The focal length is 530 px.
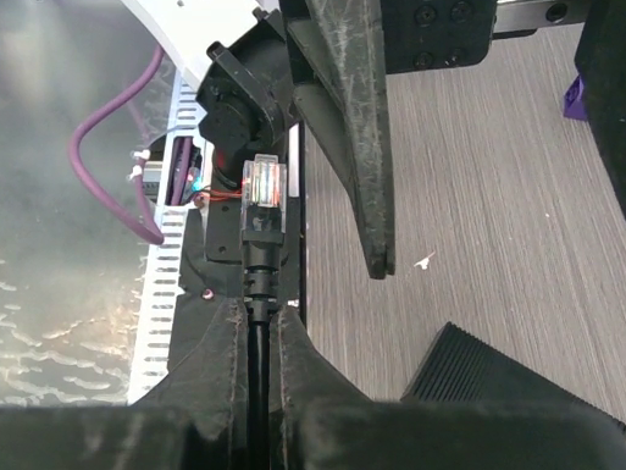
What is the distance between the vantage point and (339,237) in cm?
46.2

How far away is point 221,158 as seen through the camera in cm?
44.1

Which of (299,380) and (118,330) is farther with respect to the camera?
(118,330)

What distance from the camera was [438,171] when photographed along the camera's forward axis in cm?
50.5

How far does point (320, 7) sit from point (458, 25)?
0.061 m

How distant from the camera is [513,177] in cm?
50.7

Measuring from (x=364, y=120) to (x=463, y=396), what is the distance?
1.010 feet

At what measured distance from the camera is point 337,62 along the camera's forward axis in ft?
0.377

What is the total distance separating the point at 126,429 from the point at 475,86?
1.920 ft

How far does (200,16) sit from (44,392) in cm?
29.3

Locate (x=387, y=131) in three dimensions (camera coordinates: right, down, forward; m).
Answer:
(0.016, -0.022, 0.116)

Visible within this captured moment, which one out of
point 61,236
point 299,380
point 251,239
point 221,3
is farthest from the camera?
point 61,236

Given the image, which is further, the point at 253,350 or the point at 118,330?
the point at 118,330

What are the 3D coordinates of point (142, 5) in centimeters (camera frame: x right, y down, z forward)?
(-11.7, -15.7, 35.6)

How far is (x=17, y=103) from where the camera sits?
20.12 inches

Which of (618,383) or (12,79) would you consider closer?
(618,383)

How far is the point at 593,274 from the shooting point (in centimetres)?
46.2

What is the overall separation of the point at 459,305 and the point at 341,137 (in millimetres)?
321

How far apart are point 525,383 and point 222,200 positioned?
0.278 meters

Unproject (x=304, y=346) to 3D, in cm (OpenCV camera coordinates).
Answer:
(-0.2, 2.3, 10.7)

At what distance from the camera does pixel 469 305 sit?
0.439 m

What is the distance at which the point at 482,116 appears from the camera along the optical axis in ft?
1.785

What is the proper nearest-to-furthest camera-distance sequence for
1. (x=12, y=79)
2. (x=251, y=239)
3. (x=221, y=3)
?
(x=251, y=239) → (x=221, y=3) → (x=12, y=79)
